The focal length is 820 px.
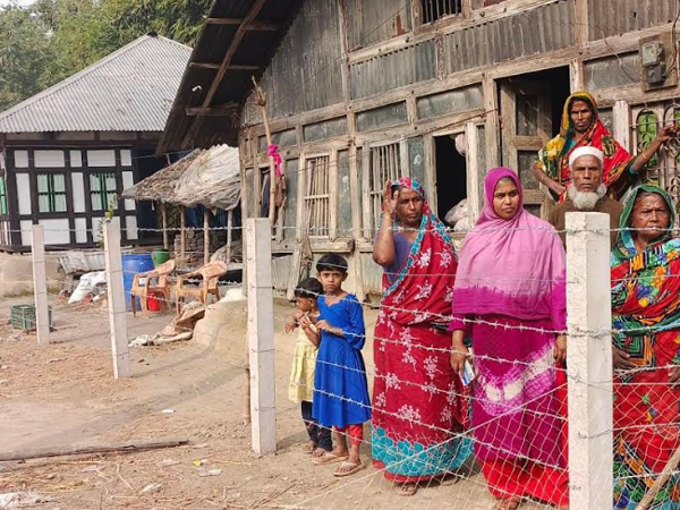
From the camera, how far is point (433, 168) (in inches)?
342

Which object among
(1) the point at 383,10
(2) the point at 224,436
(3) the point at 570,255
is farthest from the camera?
(1) the point at 383,10

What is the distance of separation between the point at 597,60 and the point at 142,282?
352 inches

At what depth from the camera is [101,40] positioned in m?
32.0

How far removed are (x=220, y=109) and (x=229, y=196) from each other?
156 inches

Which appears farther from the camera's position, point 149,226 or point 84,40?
point 84,40

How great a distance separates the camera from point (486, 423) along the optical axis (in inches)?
164

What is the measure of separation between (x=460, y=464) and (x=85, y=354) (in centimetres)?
674

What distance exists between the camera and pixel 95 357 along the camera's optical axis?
988 centimetres

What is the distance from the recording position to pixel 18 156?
19.8m

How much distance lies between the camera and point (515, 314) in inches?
157

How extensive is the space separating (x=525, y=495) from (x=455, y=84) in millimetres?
5058

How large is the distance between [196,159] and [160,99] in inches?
168

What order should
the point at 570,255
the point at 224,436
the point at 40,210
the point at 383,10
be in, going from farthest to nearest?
the point at 40,210 > the point at 383,10 > the point at 224,436 > the point at 570,255

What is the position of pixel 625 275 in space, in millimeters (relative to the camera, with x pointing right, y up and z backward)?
(1329, -98, -3782)

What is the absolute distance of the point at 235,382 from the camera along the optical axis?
8.12 metres

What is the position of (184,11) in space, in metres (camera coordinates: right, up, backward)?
(-5.22, 8.15, -27.56)

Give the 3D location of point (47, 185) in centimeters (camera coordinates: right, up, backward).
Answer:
(-716, 170, -2017)

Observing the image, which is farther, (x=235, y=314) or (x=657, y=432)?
(x=235, y=314)

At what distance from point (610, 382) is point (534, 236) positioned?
1.13 metres

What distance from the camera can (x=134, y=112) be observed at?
67.1 feet

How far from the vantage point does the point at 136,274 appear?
44.8 feet

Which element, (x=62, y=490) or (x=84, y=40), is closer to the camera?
(x=62, y=490)
